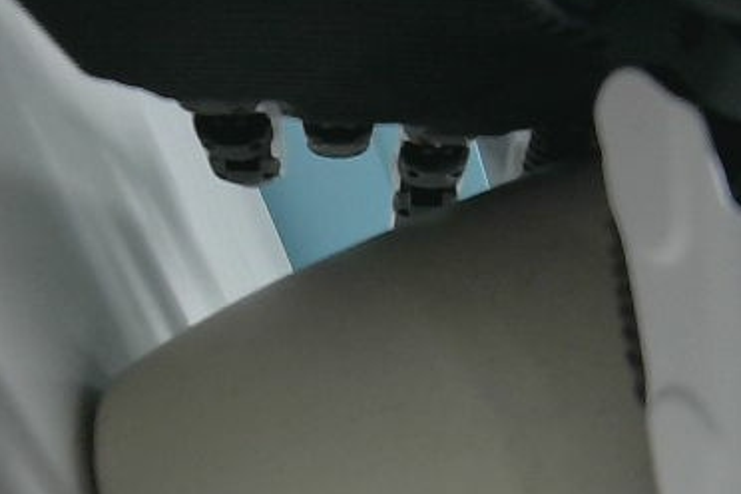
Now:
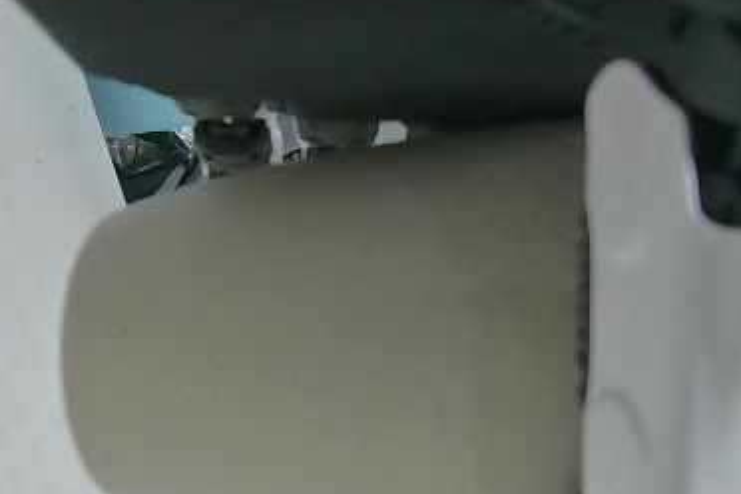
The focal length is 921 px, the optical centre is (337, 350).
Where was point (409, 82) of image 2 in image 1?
on the gripper
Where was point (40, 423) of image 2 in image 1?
out of view
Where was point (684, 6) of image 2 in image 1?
on the gripper
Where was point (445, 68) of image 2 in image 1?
on the gripper
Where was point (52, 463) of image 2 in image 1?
out of view
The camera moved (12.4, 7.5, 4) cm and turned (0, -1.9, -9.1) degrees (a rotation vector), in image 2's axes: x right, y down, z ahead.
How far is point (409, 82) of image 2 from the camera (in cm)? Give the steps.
Match in image 1: it moves with the camera, so can't triangulate
Depth ≈ 9.4 cm
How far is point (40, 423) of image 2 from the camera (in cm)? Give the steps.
Match in image 1: out of view, so can't triangulate
Depth ≈ 35.0 cm
